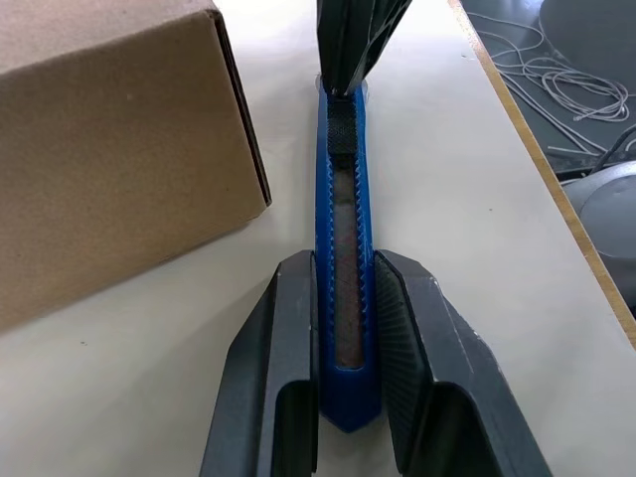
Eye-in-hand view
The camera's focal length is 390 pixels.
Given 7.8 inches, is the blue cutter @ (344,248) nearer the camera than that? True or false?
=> True.
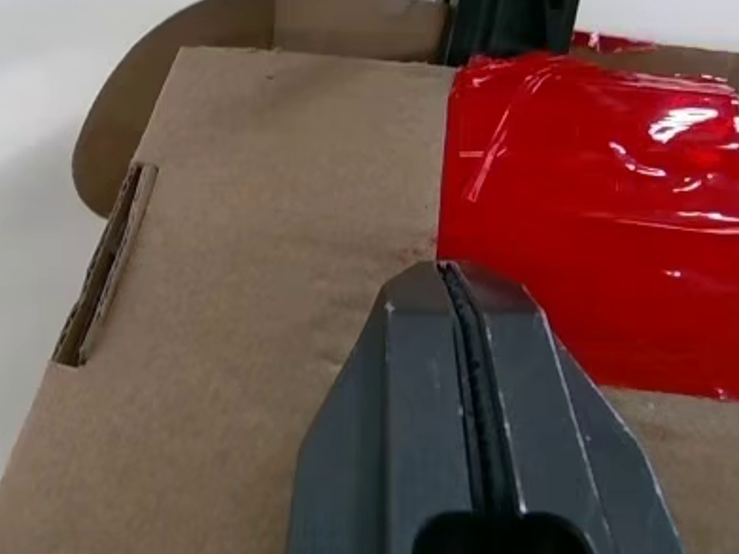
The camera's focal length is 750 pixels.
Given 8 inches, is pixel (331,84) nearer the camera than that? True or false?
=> True.
